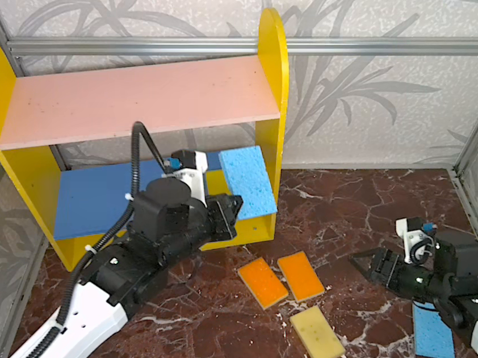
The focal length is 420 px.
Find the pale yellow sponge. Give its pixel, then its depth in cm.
(312, 331), 90.2 cm
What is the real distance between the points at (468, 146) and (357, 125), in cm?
33.3
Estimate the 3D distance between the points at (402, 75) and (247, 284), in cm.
65.2
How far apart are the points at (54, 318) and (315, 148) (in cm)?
92.7
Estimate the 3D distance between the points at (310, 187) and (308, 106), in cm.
22.6
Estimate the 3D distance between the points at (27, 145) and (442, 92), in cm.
98.7
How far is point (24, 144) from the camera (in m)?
0.700
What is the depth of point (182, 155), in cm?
61.7
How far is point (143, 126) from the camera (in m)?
0.574
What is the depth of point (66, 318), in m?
0.461
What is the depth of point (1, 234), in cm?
98.3
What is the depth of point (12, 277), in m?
1.023
